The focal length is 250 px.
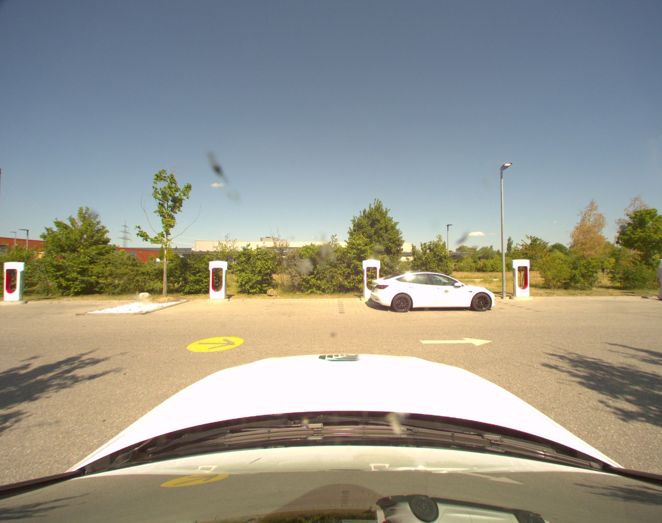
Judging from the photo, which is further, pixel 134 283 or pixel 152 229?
pixel 134 283

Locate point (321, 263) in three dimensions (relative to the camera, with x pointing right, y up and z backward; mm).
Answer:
(-764, -217, -13821)

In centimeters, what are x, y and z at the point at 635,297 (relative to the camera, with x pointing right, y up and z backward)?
(1402, -173, -1157)

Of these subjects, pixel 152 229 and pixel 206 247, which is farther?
pixel 206 247

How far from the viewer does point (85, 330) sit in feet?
20.6

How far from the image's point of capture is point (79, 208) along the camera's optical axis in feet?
58.2

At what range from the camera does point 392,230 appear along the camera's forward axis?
1617cm

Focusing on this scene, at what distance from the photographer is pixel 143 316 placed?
8155mm

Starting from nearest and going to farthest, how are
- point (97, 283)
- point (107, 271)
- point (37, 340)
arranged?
point (37, 340)
point (107, 271)
point (97, 283)

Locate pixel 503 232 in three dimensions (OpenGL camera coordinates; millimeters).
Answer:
(7804, 1271, -11553)

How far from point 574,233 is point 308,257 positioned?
3253cm

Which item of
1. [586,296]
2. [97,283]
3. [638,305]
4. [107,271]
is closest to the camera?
[638,305]

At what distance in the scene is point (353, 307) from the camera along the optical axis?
967 cm

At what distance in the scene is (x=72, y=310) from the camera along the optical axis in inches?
375

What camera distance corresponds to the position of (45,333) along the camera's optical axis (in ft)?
20.0

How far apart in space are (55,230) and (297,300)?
18.5 m

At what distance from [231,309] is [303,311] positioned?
9.23 feet

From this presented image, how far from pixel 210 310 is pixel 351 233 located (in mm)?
10008

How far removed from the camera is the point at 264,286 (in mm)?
13698

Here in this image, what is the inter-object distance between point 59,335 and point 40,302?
8.86 meters

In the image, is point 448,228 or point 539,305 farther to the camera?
point 448,228

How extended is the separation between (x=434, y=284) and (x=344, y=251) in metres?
5.63

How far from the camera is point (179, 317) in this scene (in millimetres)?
8025
